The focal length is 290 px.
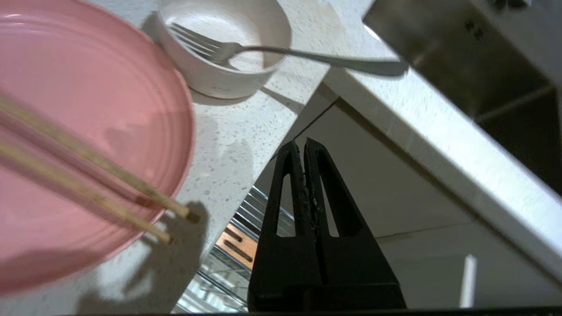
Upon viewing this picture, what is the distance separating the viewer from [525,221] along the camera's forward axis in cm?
40.8

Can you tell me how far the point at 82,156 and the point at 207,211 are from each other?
0.311 ft

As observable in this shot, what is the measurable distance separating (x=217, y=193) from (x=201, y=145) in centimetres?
4.4

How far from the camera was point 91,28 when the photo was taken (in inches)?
8.89

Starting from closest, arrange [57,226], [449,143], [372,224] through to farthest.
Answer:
[57,226]
[449,143]
[372,224]

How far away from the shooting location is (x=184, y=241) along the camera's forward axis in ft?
0.70

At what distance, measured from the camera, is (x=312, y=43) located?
364 mm

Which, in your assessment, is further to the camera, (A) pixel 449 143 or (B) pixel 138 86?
(A) pixel 449 143

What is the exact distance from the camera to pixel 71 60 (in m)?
0.22

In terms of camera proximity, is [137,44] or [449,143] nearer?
[137,44]

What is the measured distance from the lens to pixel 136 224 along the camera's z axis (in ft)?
0.60

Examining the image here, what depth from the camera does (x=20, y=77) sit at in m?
0.20

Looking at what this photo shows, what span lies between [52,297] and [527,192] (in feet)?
1.91

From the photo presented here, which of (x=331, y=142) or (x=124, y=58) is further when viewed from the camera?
(x=331, y=142)

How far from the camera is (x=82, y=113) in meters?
0.21

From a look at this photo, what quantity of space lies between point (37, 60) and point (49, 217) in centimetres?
12.2

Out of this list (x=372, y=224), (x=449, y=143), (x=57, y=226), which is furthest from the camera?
(x=372, y=224)

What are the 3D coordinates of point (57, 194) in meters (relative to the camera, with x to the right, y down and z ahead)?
(-0.143, 0.021, 0.183)

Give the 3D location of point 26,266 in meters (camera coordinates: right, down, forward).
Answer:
(-0.144, 0.060, 0.162)

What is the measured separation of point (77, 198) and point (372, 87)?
0.34m

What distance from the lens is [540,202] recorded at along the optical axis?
43.3 centimetres

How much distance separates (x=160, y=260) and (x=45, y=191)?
0.09m

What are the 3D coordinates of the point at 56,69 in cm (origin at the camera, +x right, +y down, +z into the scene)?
(-17.0, -7.0, 21.6)
